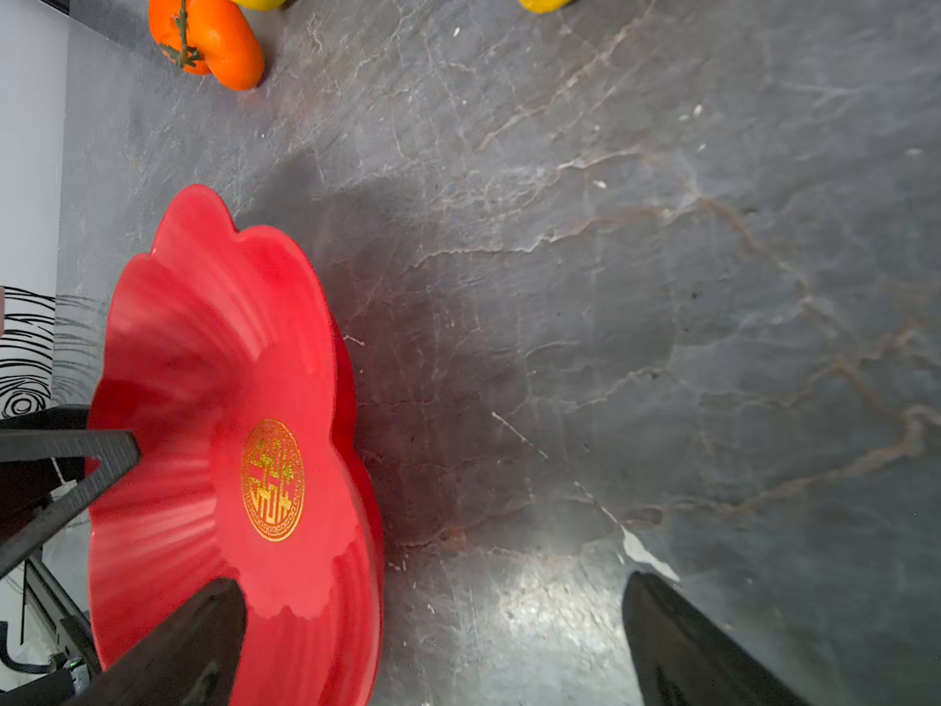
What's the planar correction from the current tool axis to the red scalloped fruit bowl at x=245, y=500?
left by 96 millimetres, down by 71 millimetres
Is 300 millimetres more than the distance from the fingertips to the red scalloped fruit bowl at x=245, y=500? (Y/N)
Y
